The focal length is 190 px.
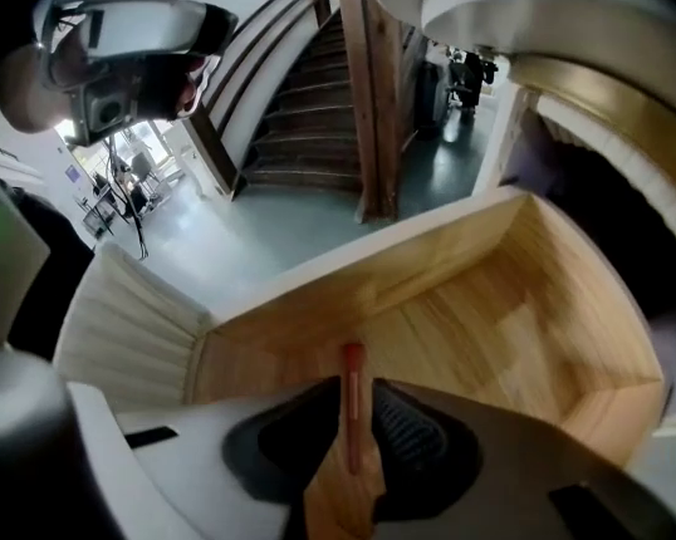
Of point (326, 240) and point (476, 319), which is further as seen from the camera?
point (326, 240)

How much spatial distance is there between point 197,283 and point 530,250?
1.54 metres

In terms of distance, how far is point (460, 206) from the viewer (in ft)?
0.37

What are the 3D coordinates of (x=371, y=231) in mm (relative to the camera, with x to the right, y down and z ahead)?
(181, -213, 1019)

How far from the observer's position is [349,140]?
1069 millimetres

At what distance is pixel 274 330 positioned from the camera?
0.14 metres

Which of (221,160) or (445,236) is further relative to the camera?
(221,160)

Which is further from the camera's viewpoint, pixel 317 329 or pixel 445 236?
pixel 317 329

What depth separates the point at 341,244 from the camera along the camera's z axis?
3.354 ft

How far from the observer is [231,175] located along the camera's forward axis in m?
1.40

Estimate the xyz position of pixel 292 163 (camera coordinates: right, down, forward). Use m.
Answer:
(-0.348, -0.781, 1.304)

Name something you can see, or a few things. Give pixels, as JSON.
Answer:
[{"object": "thin red stick", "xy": [351, 371]}, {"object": "wooden staircase", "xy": [332, 99]}]

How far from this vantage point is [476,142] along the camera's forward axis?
4.353 feet

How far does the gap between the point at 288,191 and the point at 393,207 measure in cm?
80.8

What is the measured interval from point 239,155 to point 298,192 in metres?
0.69

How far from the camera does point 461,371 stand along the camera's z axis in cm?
13.8

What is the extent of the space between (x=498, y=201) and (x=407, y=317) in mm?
131

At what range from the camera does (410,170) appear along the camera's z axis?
122.2cm
